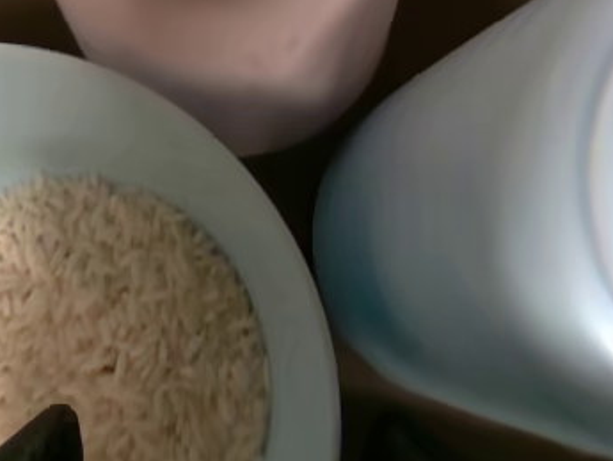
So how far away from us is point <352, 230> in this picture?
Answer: Its depth is about 10.4 centimeters.
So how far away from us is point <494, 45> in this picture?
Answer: Its depth is about 7.2 centimeters.
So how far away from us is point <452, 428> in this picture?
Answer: Its depth is about 13.6 centimeters.
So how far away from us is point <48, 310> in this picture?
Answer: Its depth is about 11.4 centimeters.
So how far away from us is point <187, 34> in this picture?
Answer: Its depth is about 8.0 centimeters.
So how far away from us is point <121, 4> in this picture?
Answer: Its depth is about 7.7 centimeters.
